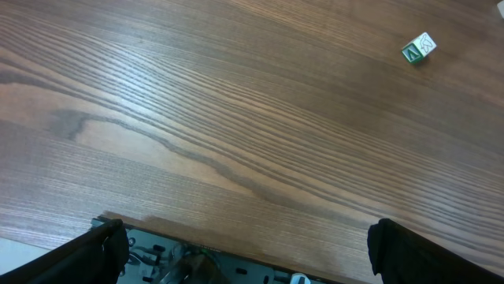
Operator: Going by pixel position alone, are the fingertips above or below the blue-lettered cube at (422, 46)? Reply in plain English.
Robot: In the frame, the fingertips are below the blue-lettered cube at (422, 46).
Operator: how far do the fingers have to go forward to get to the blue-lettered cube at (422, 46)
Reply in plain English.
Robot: Still 34.7 centimeters.
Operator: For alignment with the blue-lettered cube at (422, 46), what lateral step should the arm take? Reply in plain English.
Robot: Something like 26.2 centimeters right.
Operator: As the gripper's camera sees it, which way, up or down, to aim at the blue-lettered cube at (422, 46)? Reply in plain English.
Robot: Head up to aim at the blue-lettered cube at (422, 46).
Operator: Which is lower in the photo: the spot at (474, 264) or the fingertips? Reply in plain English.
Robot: The spot at (474, 264) is lower in the photo.
